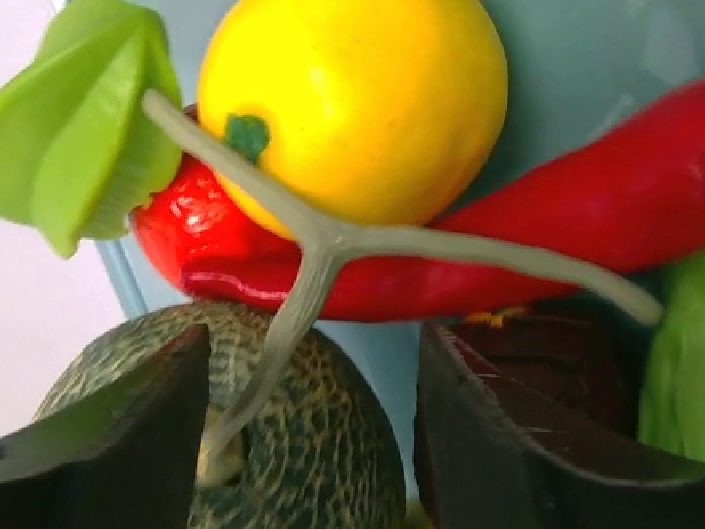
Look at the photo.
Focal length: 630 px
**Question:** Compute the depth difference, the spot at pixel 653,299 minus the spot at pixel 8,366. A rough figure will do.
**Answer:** -23cm

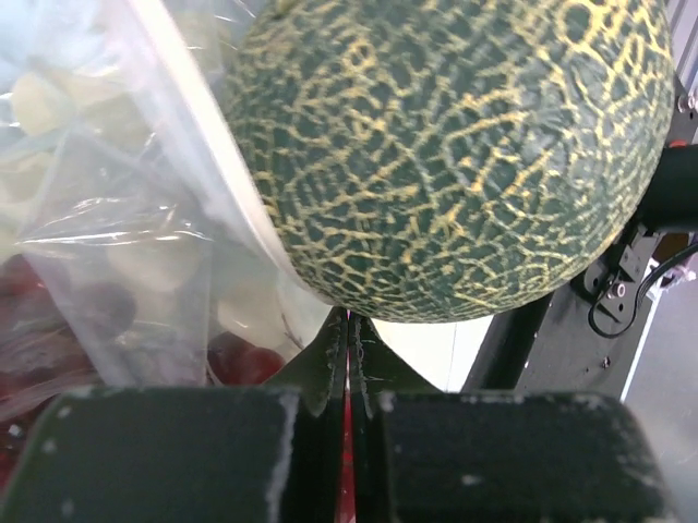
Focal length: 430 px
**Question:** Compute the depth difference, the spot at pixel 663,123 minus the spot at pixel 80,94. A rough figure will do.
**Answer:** -6cm

